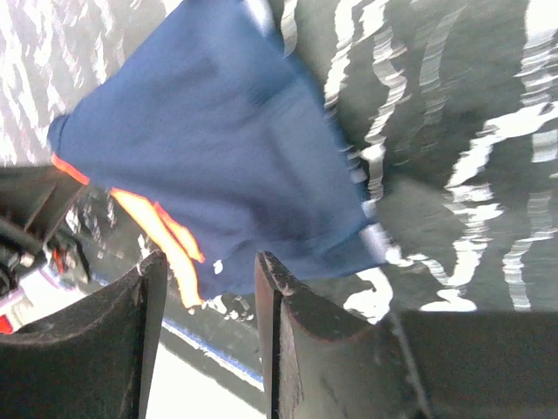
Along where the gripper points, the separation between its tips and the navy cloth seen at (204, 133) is 9.1 cm.
